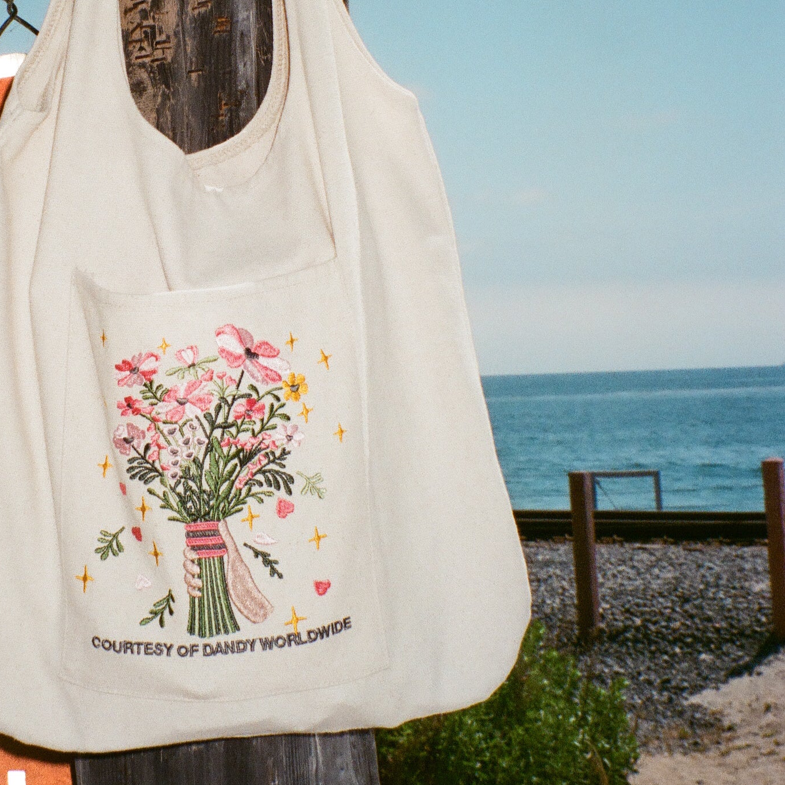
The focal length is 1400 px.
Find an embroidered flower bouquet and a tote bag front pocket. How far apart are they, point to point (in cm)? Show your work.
Embroidered flower bouquet: at (210, 456), depth ≈ 87.1 cm
Tote bag front pocket: at (216, 492), depth ≈ 86.9 cm
Difference in the image plane ≈ 2.2 cm
Depth difference = 87.1 − 86.9 = 0.2 cm
Distance = √(difference in the image plane² + depth difference²) = √(2.2² + 0.2²) = 2.2 cm
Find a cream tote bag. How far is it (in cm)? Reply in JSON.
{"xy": [204, 374], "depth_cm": 88.1}
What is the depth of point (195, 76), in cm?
99.0
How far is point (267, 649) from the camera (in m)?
0.85
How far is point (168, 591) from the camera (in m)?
0.87
